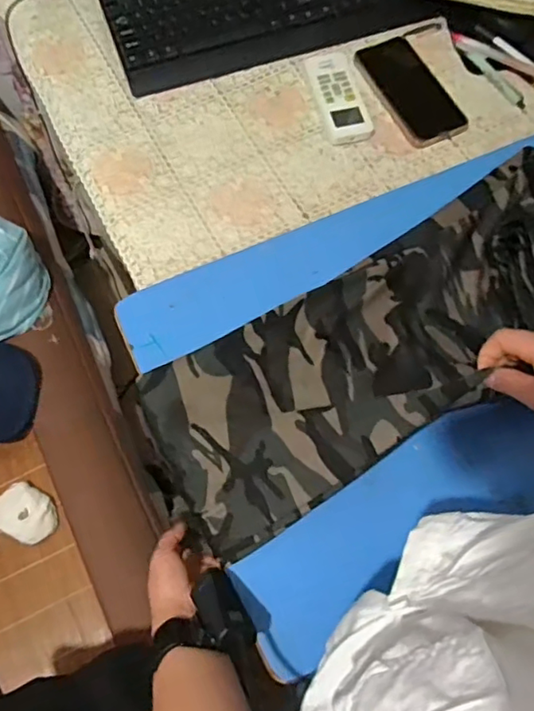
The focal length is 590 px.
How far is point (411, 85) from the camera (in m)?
0.740
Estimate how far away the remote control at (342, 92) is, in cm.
73.4
